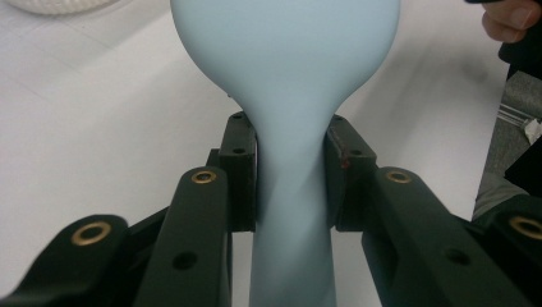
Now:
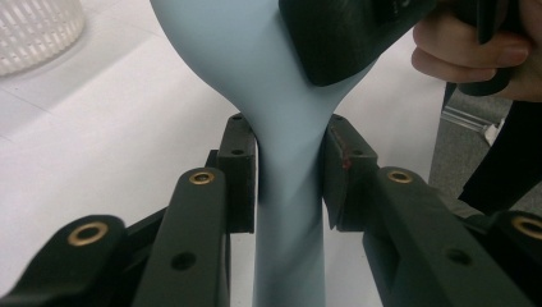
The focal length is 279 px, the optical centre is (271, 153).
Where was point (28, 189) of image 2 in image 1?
[98, 118]
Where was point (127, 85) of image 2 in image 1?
hidden
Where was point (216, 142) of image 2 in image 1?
hidden
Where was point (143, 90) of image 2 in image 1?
hidden
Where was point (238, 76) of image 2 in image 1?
moved
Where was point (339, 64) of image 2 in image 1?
moved
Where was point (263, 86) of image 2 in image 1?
moved
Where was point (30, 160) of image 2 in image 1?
[98, 93]
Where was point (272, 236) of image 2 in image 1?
moved
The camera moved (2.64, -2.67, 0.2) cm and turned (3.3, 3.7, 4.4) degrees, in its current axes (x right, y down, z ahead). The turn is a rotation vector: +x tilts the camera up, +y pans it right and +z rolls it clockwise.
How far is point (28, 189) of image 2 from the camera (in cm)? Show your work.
In image 1: (98, 118)
Lens distortion: small
With the camera's turn undone = (98, 118) rotated by (-3.3, -3.7, -4.4) degrees = (71, 148)
Disparity in x = 71 − 28 = 43 px
Pixels from centre = 71 − 271 = -200 px
Depth = (focal length × move right − pixels from centre × move ahead) / disparity = (279 × 2.64 − (-200) × 0.2) / 43 = (736.56 − (-40)) / 43 = 776.56 / 43 = 18.1 cm
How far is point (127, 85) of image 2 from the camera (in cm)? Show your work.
In image 1: hidden, so can't triangulate
Estimated depth ≈ 23.3 cm
